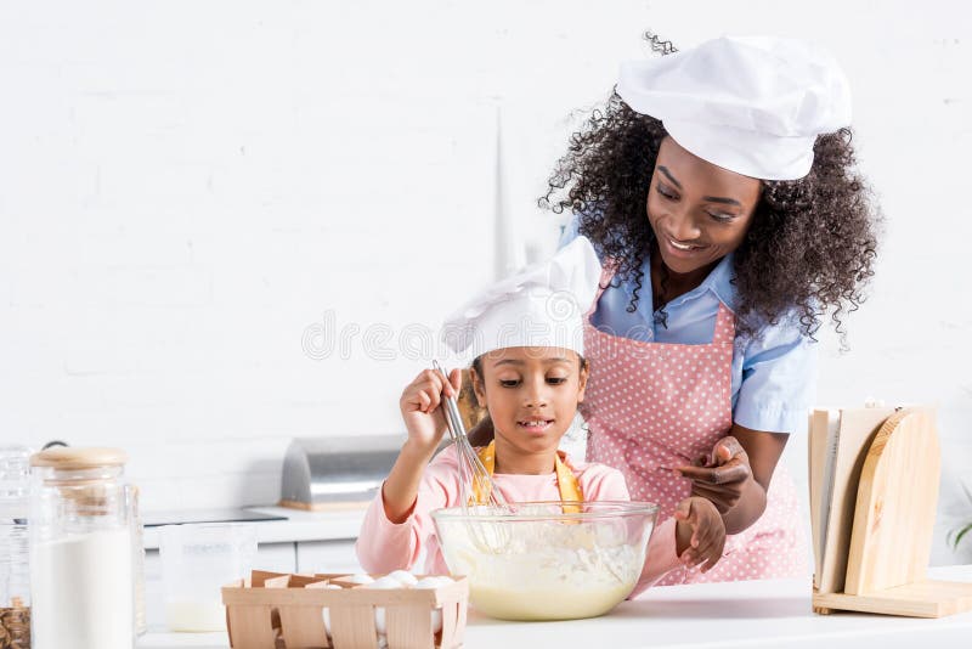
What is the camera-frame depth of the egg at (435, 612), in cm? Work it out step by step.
Edge pixels: (448, 577), (433, 632)
Real size across the view ≈ 6.3 cm
Size in pixels = √((448 - 433)² + (632 - 577)²) = 57 px
Focal length ≈ 2680 px
Depth = focal length · real size / size in pixels = 2680 · 6.3 / 57 = 296.2 cm
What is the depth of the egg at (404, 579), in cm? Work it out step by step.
Edge pixels: (390, 576), (417, 579)
Real size across the view ≈ 3.1 cm
Size in pixels = √((417 - 390)² + (579 - 576)²) = 27 px
Depth = focal length · real size / size in pixels = 2680 · 3.1 / 27 = 307.7 cm
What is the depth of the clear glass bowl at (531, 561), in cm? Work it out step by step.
Edge pixels: (436, 532), (654, 527)
Real size across the view ≈ 25.4 cm
Size in pixels = √((654 - 436)² + (532 - 527)²) = 218 px
Depth = focal length · real size / size in pixels = 2680 · 25.4 / 218 = 312.3 cm
